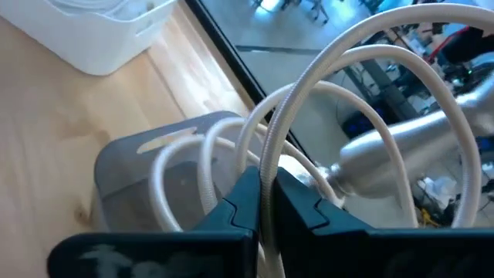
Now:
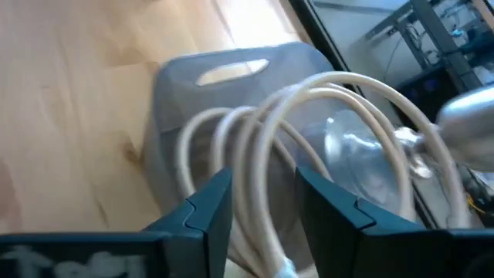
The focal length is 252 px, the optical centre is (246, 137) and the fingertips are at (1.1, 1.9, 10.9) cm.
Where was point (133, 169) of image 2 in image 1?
[84, 230]
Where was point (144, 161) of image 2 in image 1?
[94, 220]
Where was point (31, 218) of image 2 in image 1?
out of view
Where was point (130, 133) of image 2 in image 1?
[80, 196]
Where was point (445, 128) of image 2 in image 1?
[342, 166]
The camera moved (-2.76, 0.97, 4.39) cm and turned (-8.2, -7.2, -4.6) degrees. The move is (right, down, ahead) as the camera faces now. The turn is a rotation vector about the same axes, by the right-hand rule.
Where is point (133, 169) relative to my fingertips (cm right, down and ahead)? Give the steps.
Match in image 1: (84, 230)
Lens distortion: small
Without the rotation = (84, 230) rotated by (8.2, 7.2, 4.6) degrees = (126, 176)
Shift in x = 126 - 133 = -7 px, too small to triangulate
Depth by eye ~ 16.6 cm
Right of the camera = (x - centre x) * depth / focal length = (133 - 246) * 16.6 / 252 = -7.4 cm
Down from the camera = (y - centre y) * depth / focal length = (169 - 137) * 16.6 / 252 = 2.1 cm
Offset = (right, down, depth) - fingertips = (-7.4, 2.1, 16.6) - (1.1, 1.9, 10.9) = (-8.5, 0.2, 5.7) cm
Between the fingers? no
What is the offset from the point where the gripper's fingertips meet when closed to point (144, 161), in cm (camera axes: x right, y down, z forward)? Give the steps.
Match in image 1: (94, 220)
Lens distortion: small, but there's too little parallax to triangulate reliably
Depth by eye ~ 17.2 cm
Right of the camera = (x - centre x) * depth / focal length = (144 - 246) * 17.2 / 252 = -7.0 cm
Down from the camera = (y - centre y) * depth / focal length = (161 - 137) * 17.2 / 252 = 1.6 cm
Offset = (right, down, depth) - fingertips = (-7.0, 1.6, 17.2) - (1.1, 1.9, 10.9) = (-8.1, -0.3, 6.3) cm
Between the fingers? no
